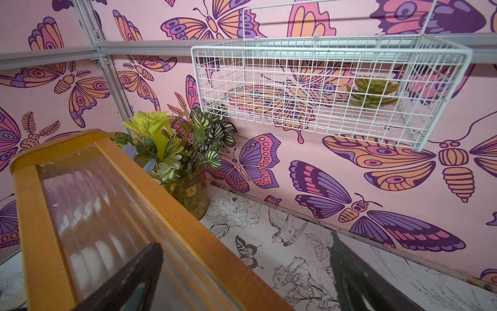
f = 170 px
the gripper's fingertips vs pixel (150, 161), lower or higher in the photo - lower
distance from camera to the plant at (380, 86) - 0.24 m
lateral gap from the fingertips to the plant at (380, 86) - 0.19 m right
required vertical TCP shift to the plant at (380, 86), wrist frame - 0.06 m up
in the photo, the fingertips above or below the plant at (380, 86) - below
